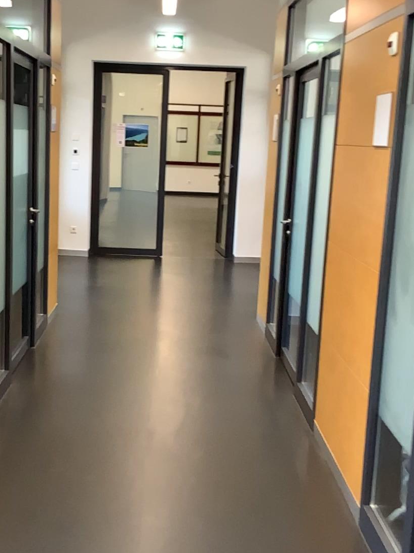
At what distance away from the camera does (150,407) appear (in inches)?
183

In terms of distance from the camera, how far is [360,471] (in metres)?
3.48

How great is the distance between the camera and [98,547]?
10.1 ft

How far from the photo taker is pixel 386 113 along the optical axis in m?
3.47

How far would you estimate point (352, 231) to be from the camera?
3694mm

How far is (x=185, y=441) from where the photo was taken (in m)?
4.19

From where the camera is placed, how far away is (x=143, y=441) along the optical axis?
13.6ft

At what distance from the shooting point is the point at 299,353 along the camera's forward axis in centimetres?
503

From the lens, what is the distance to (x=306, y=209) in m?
4.93
